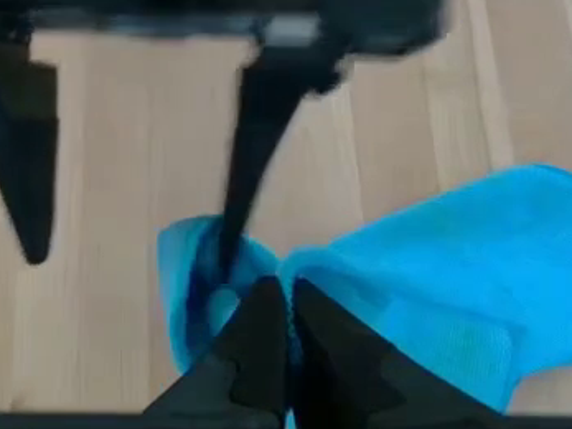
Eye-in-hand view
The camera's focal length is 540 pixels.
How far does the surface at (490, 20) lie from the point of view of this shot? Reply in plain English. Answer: Depth: 384 millimeters.
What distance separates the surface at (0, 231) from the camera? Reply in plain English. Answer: 362 millimeters from the camera.
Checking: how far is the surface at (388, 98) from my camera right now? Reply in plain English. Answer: Looks like 373 millimeters.
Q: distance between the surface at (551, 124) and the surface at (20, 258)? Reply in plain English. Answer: Estimated: 365 millimeters.
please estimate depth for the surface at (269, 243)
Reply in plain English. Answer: Its depth is about 352 millimeters.
